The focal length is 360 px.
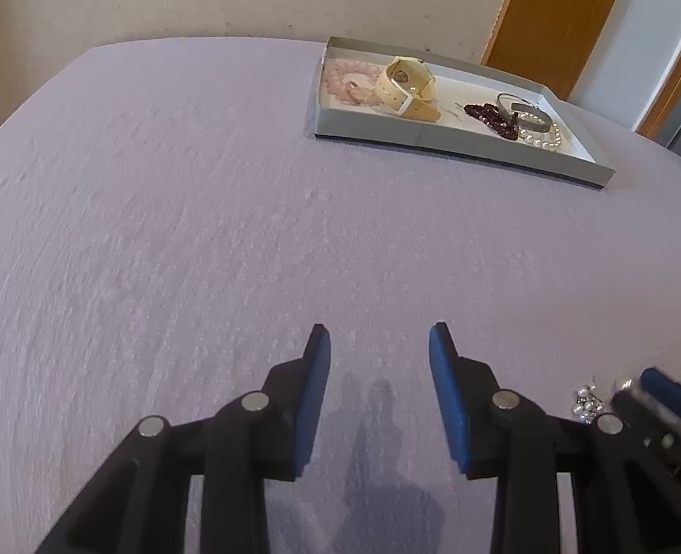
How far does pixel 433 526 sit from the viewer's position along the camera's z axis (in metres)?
0.12

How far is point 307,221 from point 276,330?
0.07 m

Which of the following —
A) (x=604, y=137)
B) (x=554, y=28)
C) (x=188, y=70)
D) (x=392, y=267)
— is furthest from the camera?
(x=604, y=137)

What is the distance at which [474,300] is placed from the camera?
0.624 feet

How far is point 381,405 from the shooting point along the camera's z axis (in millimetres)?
151

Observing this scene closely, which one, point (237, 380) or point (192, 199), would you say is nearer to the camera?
point (237, 380)

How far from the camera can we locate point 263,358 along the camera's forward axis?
0.16 meters

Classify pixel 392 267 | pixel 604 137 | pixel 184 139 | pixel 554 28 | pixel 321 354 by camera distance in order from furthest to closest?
pixel 604 137 > pixel 554 28 > pixel 184 139 > pixel 392 267 > pixel 321 354

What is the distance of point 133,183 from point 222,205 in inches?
2.92

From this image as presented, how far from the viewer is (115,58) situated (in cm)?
33.3

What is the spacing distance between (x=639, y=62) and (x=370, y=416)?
67.3cm

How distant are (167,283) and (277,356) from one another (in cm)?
7.1

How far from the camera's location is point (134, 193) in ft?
0.67

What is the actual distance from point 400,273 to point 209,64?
0.33 metres

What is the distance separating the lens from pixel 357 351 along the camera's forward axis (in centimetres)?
16.5

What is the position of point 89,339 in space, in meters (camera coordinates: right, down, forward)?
(-0.129, 0.034, 0.146)

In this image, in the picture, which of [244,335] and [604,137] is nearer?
[244,335]

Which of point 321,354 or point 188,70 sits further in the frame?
point 188,70

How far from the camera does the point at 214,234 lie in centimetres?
19.3

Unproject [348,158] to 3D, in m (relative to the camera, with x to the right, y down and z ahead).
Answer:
(0.005, -0.086, 0.249)

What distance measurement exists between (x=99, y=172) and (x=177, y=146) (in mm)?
65

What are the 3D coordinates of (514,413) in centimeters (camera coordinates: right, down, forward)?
(3.9, 3.2, 7.0)

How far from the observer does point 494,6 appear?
0.35m
